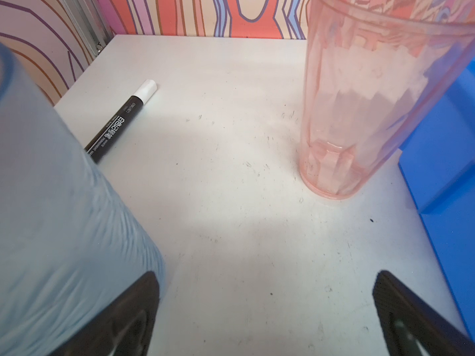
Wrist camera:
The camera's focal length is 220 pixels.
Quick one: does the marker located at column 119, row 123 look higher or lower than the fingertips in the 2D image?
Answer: Higher
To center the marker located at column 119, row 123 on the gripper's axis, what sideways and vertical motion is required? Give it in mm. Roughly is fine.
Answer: Left by 147 mm, up by 16 mm
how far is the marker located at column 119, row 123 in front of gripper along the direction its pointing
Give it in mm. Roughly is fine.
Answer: ~159 mm
